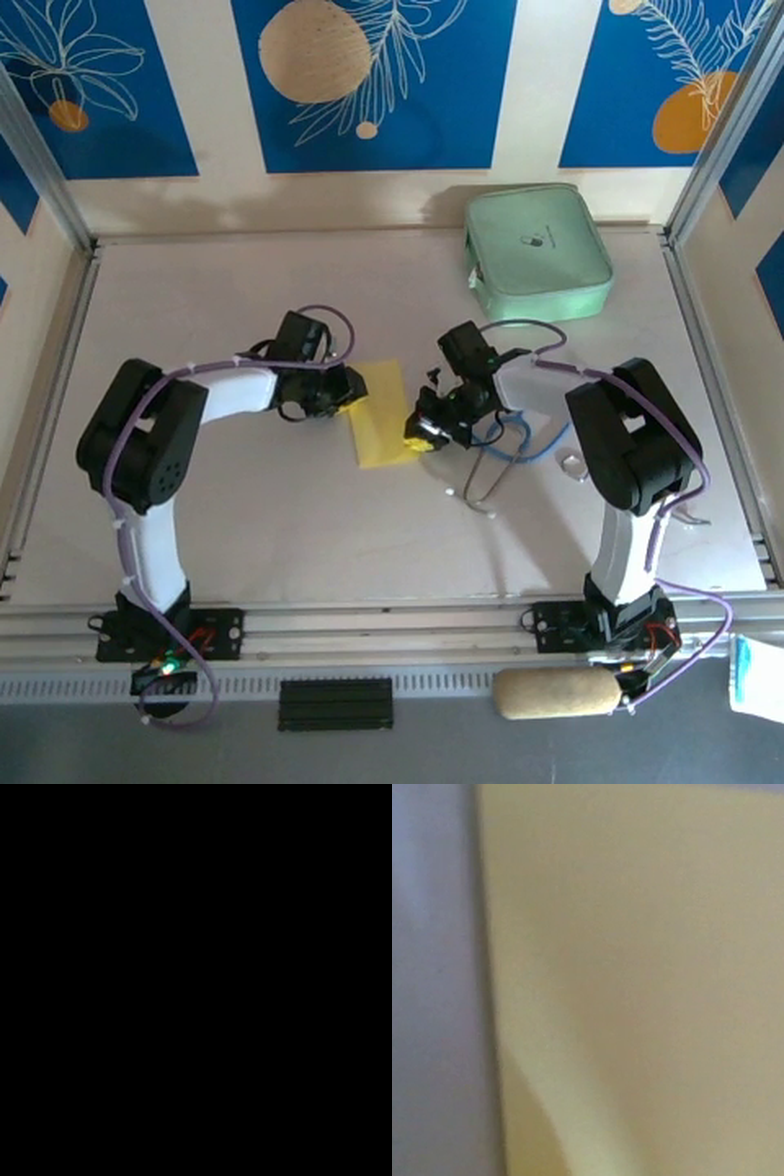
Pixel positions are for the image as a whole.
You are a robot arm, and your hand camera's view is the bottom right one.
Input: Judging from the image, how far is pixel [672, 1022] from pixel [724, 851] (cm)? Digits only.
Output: 3.0
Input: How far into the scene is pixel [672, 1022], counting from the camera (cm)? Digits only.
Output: 9.7
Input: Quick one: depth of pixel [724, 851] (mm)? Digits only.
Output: 97
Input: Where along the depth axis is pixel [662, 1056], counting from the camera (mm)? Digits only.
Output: 96
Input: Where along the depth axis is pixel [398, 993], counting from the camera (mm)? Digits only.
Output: 73
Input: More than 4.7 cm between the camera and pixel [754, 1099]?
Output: Yes.
